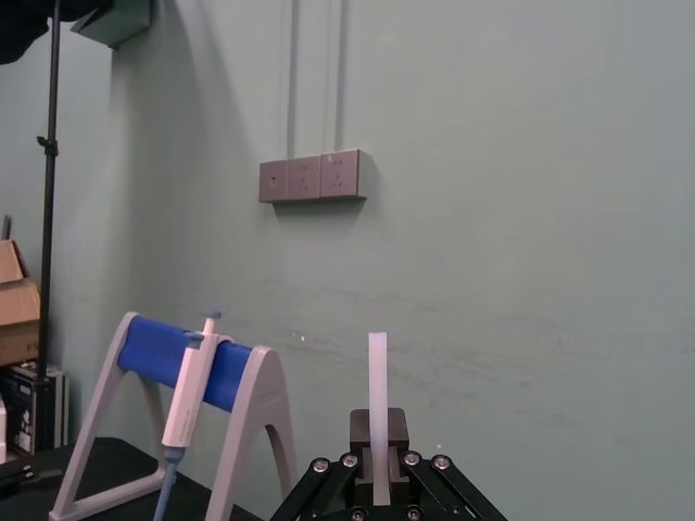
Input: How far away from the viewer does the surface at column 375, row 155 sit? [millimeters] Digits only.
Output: 803
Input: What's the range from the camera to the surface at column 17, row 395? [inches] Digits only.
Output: 58.4
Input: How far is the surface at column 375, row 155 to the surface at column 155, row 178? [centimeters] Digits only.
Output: 75.4
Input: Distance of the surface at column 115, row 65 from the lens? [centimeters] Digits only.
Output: 139.0
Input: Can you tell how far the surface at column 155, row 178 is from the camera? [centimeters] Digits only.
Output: 123.8
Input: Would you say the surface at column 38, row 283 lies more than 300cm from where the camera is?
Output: no
